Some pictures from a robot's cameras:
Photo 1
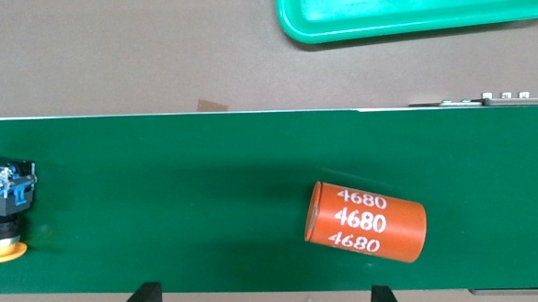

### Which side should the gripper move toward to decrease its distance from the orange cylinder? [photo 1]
Right.

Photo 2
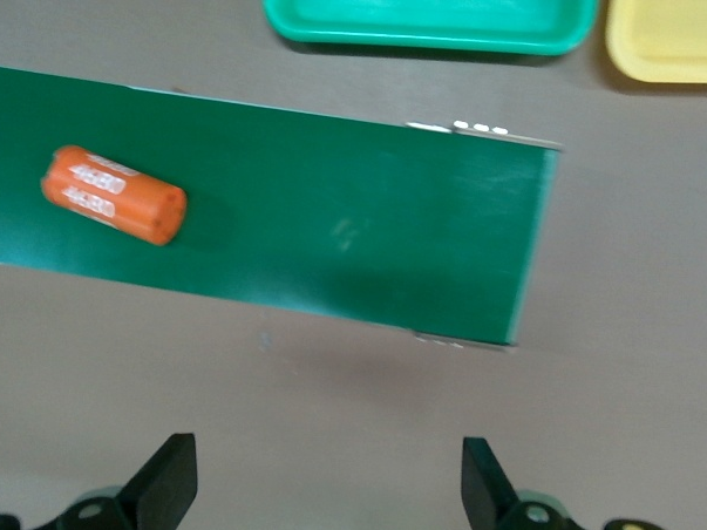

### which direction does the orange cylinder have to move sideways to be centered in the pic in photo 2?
Right.

